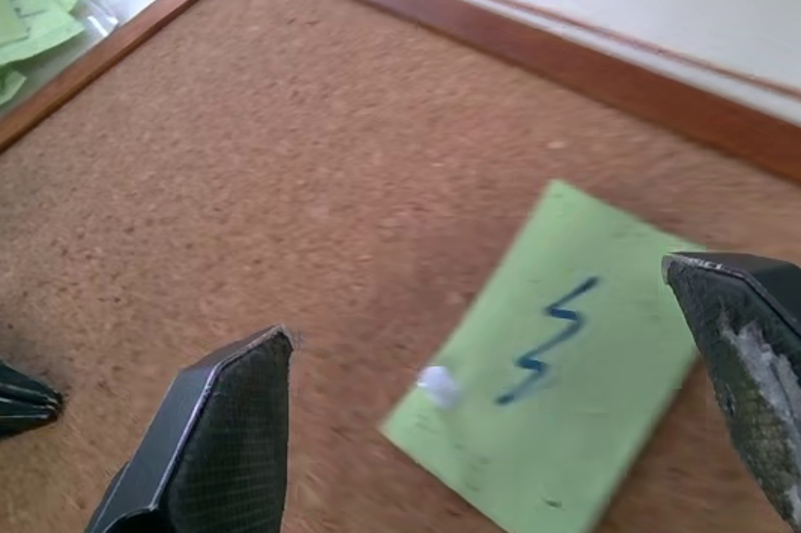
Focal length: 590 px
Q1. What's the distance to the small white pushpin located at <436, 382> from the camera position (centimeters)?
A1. ~15.2 centimeters

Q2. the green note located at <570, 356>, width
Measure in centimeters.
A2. ~5.4 centimeters

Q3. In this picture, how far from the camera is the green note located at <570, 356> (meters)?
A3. ~0.150 meters

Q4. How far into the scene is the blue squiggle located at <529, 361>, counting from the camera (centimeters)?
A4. ~15.1 centimeters

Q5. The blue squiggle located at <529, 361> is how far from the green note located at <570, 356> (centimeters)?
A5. ~1.0 centimeters

